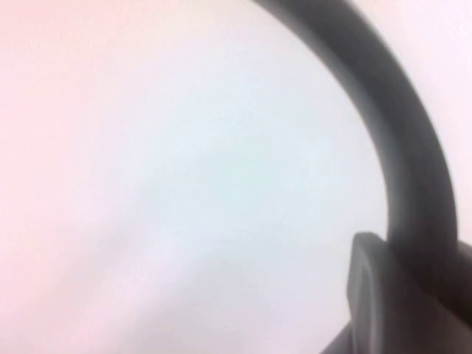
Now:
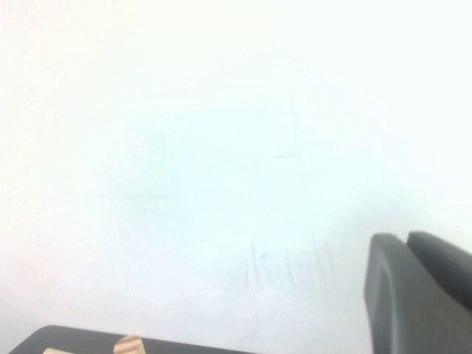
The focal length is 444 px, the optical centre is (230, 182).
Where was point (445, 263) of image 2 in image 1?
on the gripper
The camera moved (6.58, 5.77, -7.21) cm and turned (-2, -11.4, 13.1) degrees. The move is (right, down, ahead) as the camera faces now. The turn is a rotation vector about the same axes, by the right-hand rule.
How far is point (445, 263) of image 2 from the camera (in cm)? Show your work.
Match in image 1: it moves with the camera, so can't triangulate
Depth: about 9.0 cm
